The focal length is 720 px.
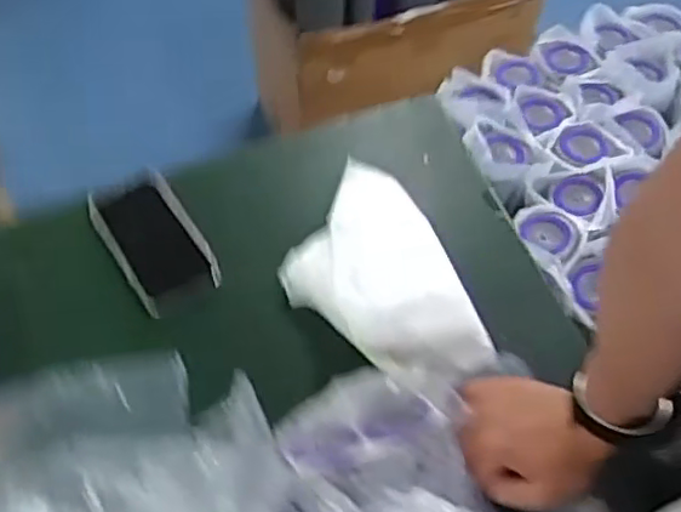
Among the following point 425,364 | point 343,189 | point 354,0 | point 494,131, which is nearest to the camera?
point 425,364

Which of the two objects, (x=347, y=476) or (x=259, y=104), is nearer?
(x=347, y=476)

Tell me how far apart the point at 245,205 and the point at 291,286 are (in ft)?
0.39

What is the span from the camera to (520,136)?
97.6 centimetres

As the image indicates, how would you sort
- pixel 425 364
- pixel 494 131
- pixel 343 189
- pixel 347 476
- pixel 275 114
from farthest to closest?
1. pixel 275 114
2. pixel 494 131
3. pixel 343 189
4. pixel 425 364
5. pixel 347 476

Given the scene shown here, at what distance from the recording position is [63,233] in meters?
0.74

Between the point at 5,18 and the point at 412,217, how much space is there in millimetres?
1157

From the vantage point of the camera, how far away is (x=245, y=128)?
1.86 m

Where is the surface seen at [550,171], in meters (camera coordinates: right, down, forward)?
(0.272, -0.109, 0.931)

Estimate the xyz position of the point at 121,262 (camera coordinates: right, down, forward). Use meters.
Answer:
(-0.221, 0.007, 0.727)

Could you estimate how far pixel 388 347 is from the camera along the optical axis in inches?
25.56

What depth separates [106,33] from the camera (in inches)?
60.25

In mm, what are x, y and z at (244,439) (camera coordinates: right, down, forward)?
(-77, 147, 578)

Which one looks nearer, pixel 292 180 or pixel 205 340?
pixel 205 340

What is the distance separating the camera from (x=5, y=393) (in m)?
0.64

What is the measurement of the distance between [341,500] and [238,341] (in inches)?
8.23

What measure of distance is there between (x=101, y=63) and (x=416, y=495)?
1.33m

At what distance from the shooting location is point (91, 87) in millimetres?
1598

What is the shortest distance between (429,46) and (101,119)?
775mm

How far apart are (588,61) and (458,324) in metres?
0.59

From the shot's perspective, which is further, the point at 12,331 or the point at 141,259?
the point at 141,259

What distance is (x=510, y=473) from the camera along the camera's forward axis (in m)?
0.54

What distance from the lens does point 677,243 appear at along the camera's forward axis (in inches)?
13.25
